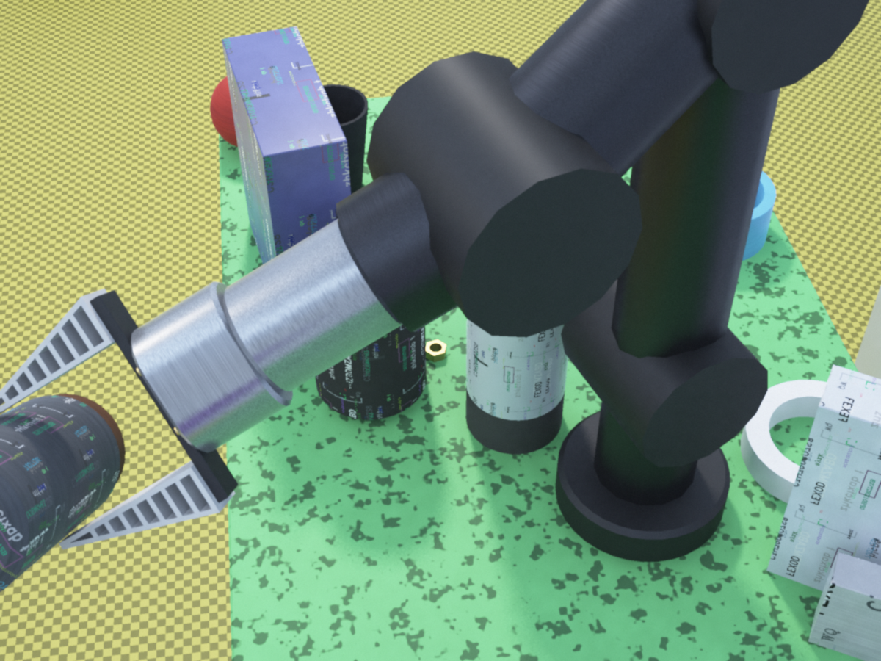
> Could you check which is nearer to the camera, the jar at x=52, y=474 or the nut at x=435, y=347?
The jar
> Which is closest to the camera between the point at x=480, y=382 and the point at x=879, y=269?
The point at x=480, y=382
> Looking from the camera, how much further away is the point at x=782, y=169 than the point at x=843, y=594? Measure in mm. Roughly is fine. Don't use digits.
One thousand five hundred seventy-eight millimetres
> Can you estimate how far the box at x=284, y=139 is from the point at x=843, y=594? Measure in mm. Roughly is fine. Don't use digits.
Four hundred ninety-nine millimetres
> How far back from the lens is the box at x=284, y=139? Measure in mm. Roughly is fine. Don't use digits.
Nine hundred five millimetres
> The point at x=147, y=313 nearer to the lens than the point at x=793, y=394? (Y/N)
N
